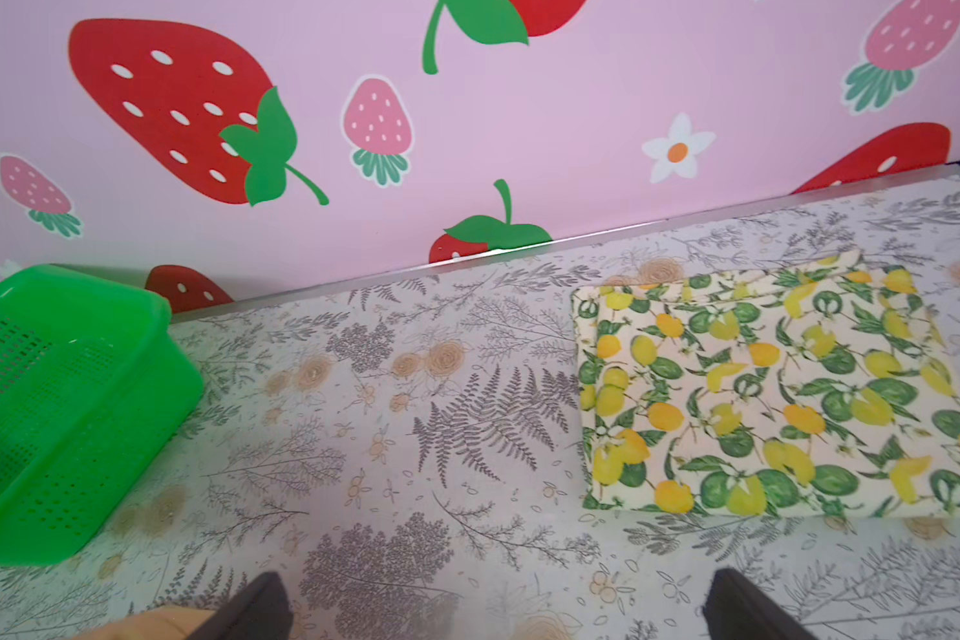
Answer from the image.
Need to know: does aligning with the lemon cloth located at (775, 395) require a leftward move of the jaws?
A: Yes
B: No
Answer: B
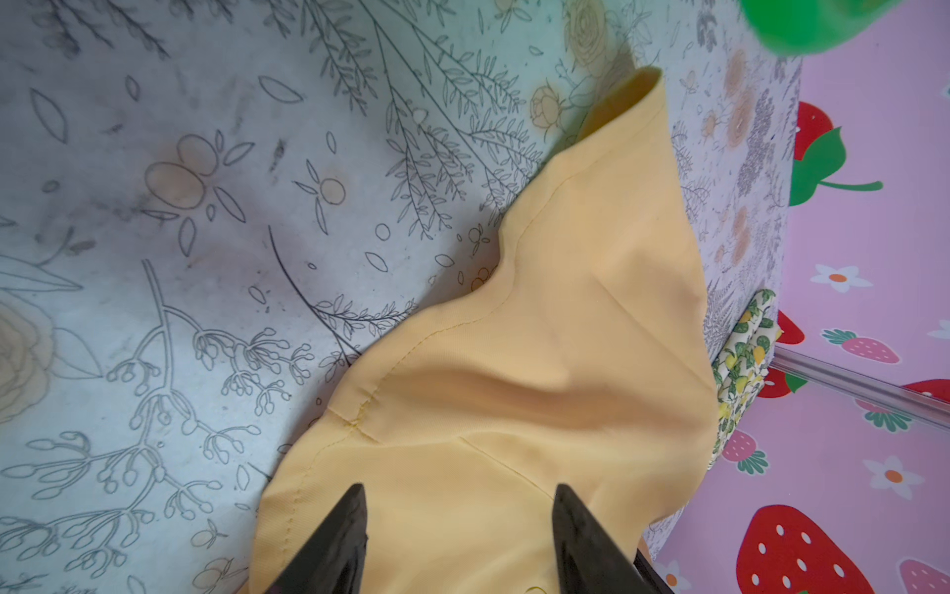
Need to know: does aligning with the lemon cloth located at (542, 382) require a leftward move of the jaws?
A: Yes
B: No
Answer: B
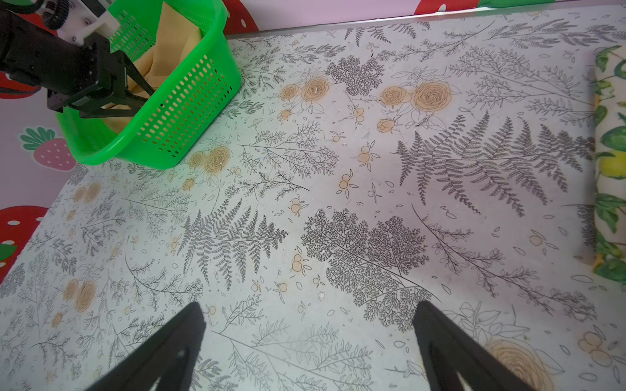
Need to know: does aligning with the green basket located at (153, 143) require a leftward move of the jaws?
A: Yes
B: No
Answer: A
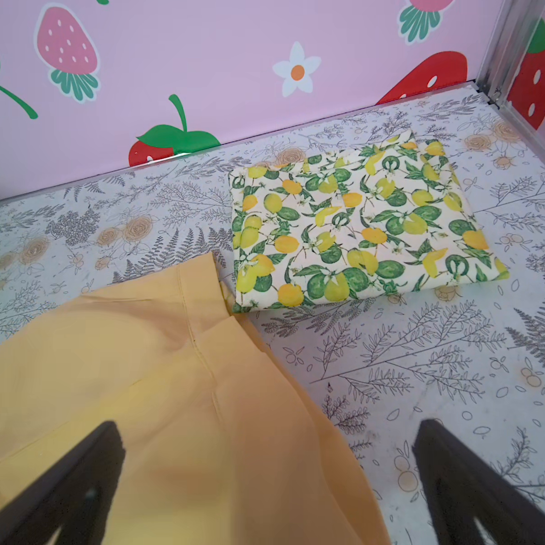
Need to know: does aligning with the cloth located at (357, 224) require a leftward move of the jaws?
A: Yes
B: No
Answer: B
